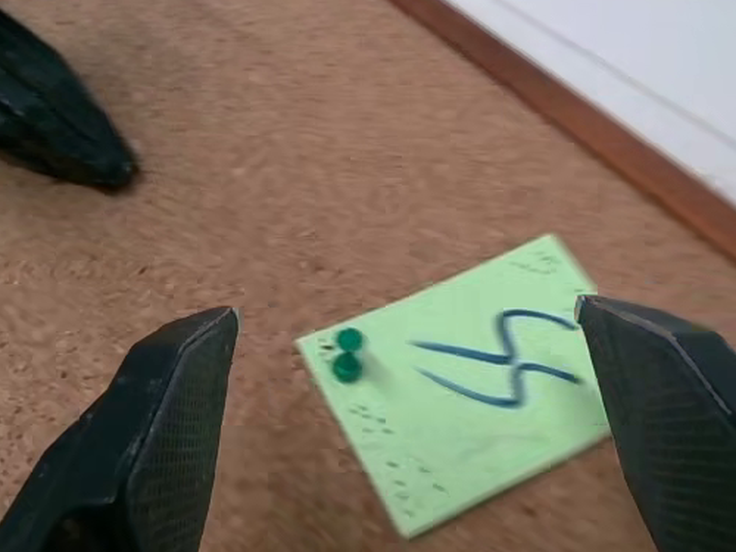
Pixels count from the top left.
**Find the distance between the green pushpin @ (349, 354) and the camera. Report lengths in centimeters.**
Roughly 13.8 centimeters.

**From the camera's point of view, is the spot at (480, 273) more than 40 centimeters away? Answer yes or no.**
No.

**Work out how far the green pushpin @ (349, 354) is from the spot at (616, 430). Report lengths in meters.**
Roughly 0.061 meters.

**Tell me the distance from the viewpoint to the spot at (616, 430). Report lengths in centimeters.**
Roughly 9.8 centimeters.

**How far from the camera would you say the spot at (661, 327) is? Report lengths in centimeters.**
Roughly 8.4 centimeters.

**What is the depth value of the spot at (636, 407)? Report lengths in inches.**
Roughly 3.5 inches.

